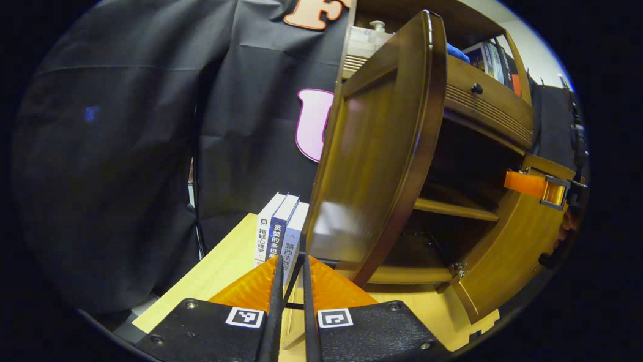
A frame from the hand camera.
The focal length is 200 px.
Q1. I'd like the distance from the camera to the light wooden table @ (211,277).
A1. 33.9cm

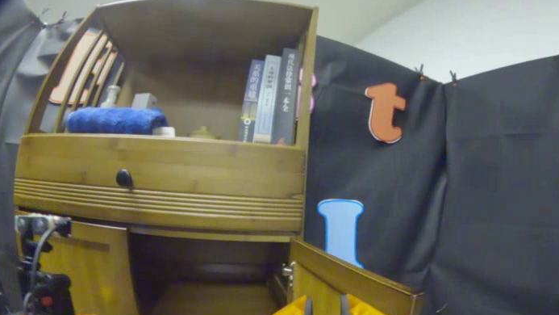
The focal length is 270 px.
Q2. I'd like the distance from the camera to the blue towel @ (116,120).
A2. 34.5cm

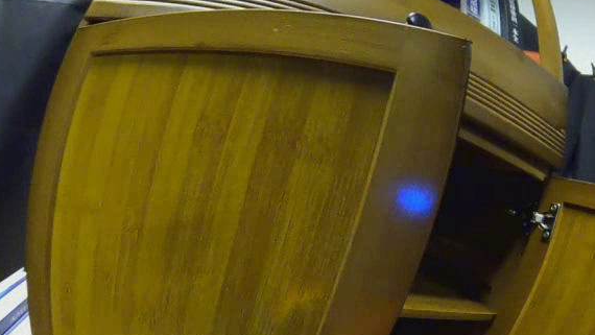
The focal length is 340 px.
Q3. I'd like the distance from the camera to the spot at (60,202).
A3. 17.7cm

